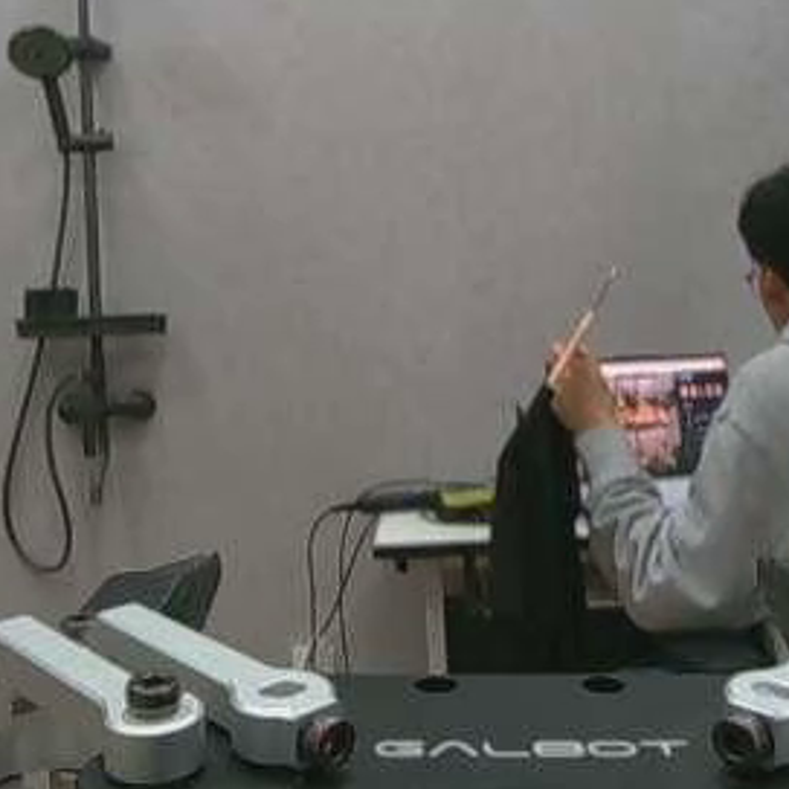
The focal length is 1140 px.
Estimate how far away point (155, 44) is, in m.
2.30
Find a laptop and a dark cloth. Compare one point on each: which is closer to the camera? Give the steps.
Laptop: at (671, 395), depth ≈ 211.9 cm
Dark cloth: at (538, 561), depth ≈ 137.5 cm
Compare the depths: 137.5 < 211.9
Closer to the camera: dark cloth
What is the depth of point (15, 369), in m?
2.30
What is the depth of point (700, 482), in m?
1.28
